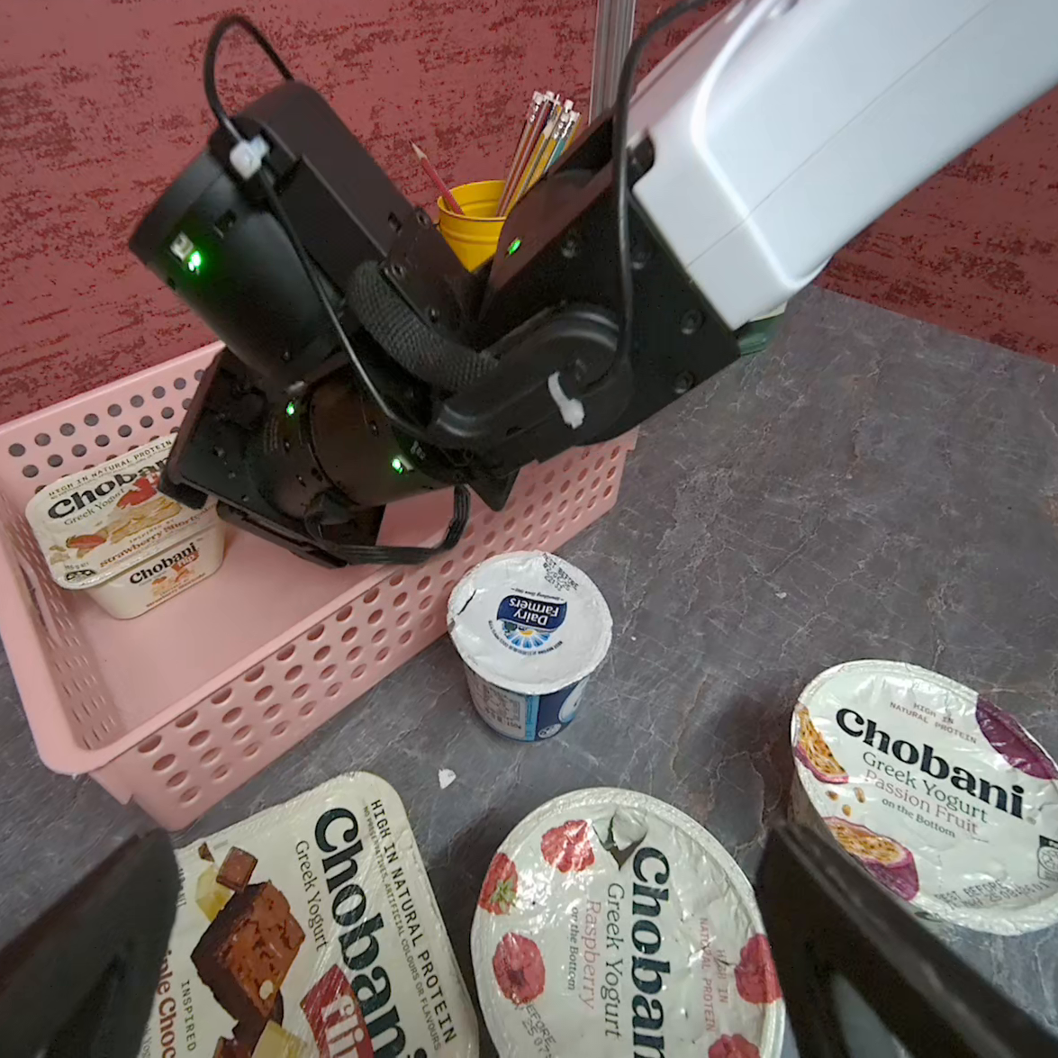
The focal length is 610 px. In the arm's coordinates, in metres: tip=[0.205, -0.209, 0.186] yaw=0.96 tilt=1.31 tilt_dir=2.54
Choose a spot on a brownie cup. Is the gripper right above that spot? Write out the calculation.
Brownie cup: at (322, 921)
Going straight down, the gripper lands at: (484, 1032)
Offset right in the picture: about -0.057 m
Offset up in the picture: about 0.032 m
Picture right, in the arm's axes = (cos(yaw), sin(yaw)) = (cos(0.96), sin(0.96)) = (0.574, 0.819)
Picture up, in the arm's axes = (-sin(yaw), cos(yaw)) = (-0.819, 0.574)
Move = offset right * picture right + offset up * picture up = -0.057 * (0.574, 0.819) + 0.032 * (-0.819, 0.574) = (-0.059, -0.028) m
Goal = tip + move = (0.205, -0.209) + (-0.059, -0.028) = (0.146, -0.237) m
Length of the move = sqrt((-0.059)^2 + (-0.028)^2) = 0.065 m
Lined up (within 0.02 m)? 0.065 >= 0.02, so no
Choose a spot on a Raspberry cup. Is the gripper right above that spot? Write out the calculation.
Raspberry cup: at (621, 933)
Going straight down, the gripper lands at: (484, 1032)
Offset right in the picture: about 0.046 m
Offset up in the picture: about 0.026 m
Picture right, in the arm's axes = (cos(yaw), sin(yaw)) = (cos(0.96), sin(0.96)) = (0.574, 0.819)
Picture up, in the arm's axes = (-sin(yaw), cos(yaw)) = (-0.819, 0.574)
Move = offset right * picture right + offset up * picture up = 0.046 * (0.574, 0.819) + 0.026 * (-0.819, 0.574) = (0.005, 0.053) m
Goal = tip + move = (0.205, -0.209) + (0.005, 0.053) = (0.210, -0.156) m
Length of the move = sqrt(0.005^2 + 0.053^2) = 0.053 m
Lined up (within 0.02 m)? 0.053 >= 0.02, so no
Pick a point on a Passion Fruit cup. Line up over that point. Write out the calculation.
Passion Fruit cup: at (939, 791)
Going straight down, the gripper lands at: (484, 1032)
Offset right in the picture: about 0.171 m
Offset up in the picture: about 0.066 m
Picture right, in the arm's axes = (cos(yaw), sin(yaw)) = (cos(0.96), sin(0.96)) = (0.574, 0.819)
Picture up, in the arm's axes = (-sin(yaw), cos(yaw)) = (-0.819, 0.574)
Move = offset right * picture right + offset up * picture up = 0.171 * (0.574, 0.819) + 0.066 * (-0.819, 0.574) = (0.044, 0.178) m
Goal = tip + move = (0.205, -0.209) + (0.044, 0.178) = (0.249, -0.031) m
Length of the move = sqrt(0.044^2 + 0.178^2) = 0.183 m
Lined up to begin with (within 0.02 m)? 0.183 >= 0.02, so no
